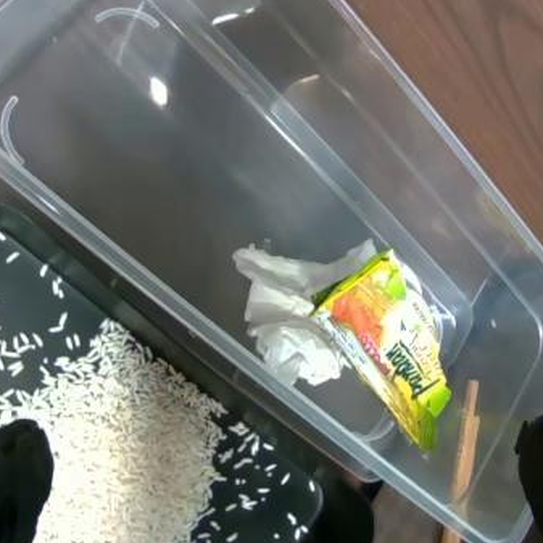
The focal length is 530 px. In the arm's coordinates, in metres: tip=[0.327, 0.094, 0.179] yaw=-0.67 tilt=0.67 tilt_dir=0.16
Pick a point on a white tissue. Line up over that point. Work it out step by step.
White tissue: pixel (300, 355)
Where the gripper would land: (103, 333)
Error right in the picture: about 0.089 m
Error up in the picture: about -0.011 m
Picture right, in the arm's axes = (cos(yaw), sin(yaw)) = (cos(-0.67), sin(-0.67)) = (0.784, -0.621)
Picture up, in the arm's axes = (-sin(yaw), cos(yaw)) = (0.621, 0.784)
Move = error right * picture right + error up * picture up = 0.089 * (0.784, -0.621) + (-0.011) * (0.621, 0.784) = (0.063, -0.064) m
Target = tip + move = (0.327, 0.094) + (0.063, -0.064) = (0.390, 0.030) m
Length of the move = sqrt(0.063^2 + (-0.064)^2) = 0.090 m
Lined up to begin with (within 0.02 m)? 0.090 >= 0.02, so no
